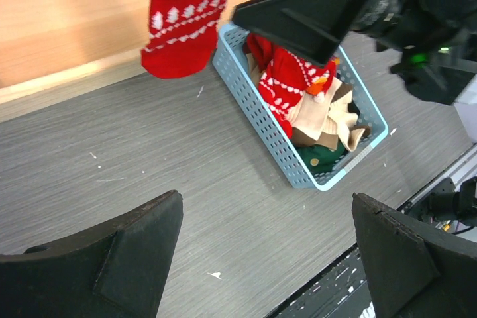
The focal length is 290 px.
**Question:** In which direction and by how much should the end effector translate sideways to align with the basket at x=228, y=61?
Options: left by 0.06 meters | right by 0.06 meters
**Answer:** left by 0.06 meters

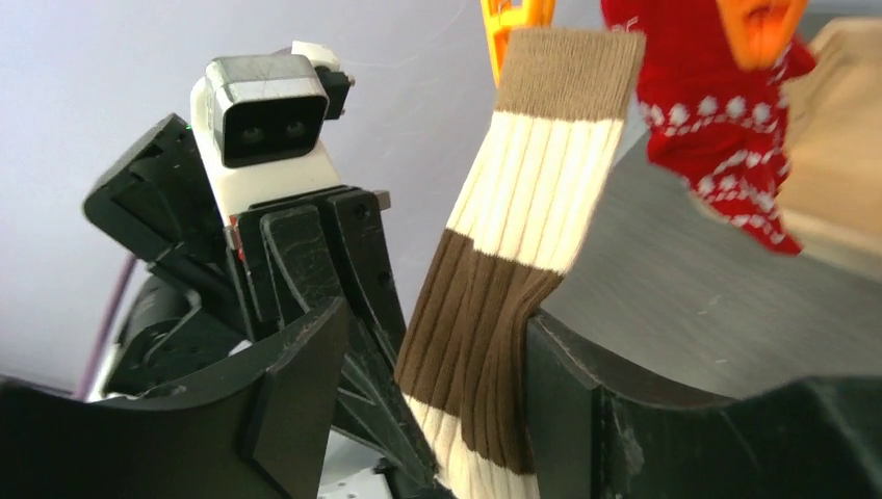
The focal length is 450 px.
**Question:** In which direction and by how much should the end effector translate sideways to align with the sock?
Options: left by 0.03 meters | right by 0.03 meters
**Answer:** right by 0.03 meters

